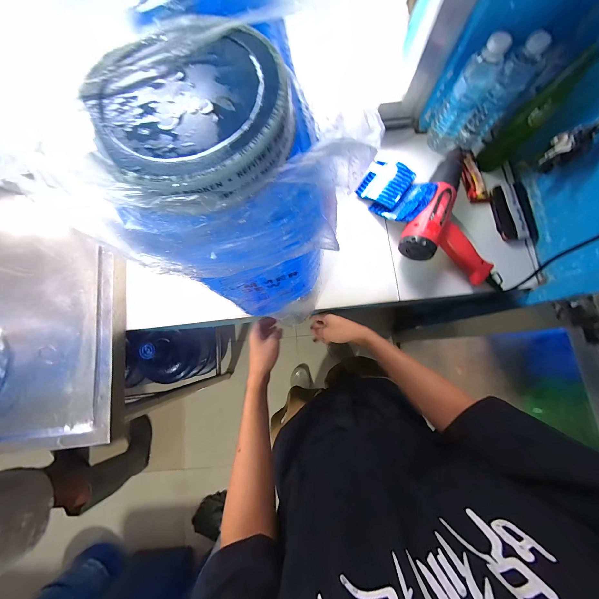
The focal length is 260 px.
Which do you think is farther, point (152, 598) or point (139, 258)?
point (152, 598)

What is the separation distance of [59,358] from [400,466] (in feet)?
2.041

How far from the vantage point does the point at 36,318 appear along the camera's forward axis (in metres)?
0.521

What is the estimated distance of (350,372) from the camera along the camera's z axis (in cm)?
67.4

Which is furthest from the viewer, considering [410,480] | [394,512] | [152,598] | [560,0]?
[152,598]

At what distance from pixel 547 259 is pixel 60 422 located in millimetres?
1004

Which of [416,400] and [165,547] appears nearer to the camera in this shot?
[416,400]

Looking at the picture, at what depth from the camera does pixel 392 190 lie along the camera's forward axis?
0.556m

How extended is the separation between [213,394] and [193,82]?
146.4 cm

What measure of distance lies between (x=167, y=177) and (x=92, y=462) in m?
1.598

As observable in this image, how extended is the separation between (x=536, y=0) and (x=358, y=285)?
1.673ft

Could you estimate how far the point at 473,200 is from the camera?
57.2 cm

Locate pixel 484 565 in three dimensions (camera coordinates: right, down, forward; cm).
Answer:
(12.0, 17.3, 16.7)

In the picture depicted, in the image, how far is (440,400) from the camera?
1.235ft

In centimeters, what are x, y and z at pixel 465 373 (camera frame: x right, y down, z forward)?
(84.9, 38.0, 131.0)

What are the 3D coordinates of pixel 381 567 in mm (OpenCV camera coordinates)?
(64, 209, 199)

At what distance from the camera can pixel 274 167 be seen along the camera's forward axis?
152 millimetres

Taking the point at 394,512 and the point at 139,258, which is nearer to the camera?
the point at 139,258

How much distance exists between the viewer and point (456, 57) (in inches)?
18.40

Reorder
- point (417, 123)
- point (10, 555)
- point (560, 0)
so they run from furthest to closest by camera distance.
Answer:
point (10, 555), point (417, 123), point (560, 0)

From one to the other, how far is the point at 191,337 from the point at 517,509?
3.250 ft

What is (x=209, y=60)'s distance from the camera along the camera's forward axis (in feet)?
0.480

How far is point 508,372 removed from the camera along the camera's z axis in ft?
4.310
